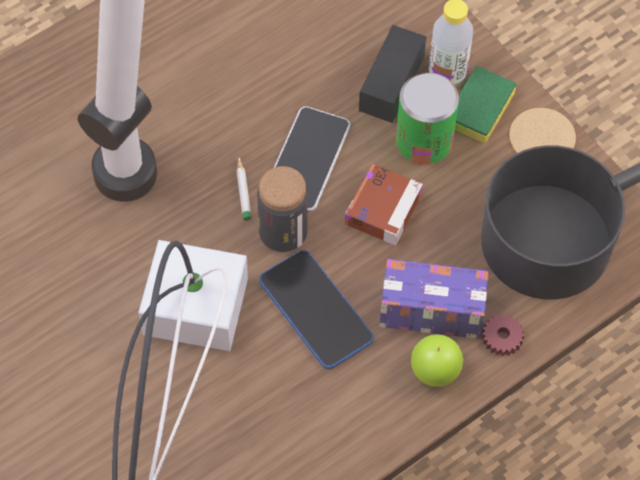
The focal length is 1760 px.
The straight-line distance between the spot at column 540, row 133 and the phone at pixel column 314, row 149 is 30 centimeters.
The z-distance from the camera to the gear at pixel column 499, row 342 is 214 centimeters.
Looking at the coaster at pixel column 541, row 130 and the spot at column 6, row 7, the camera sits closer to the coaster at pixel column 541, row 130.
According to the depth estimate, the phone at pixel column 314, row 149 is 228 centimeters from the camera.
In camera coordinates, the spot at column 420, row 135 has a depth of 221 centimeters.
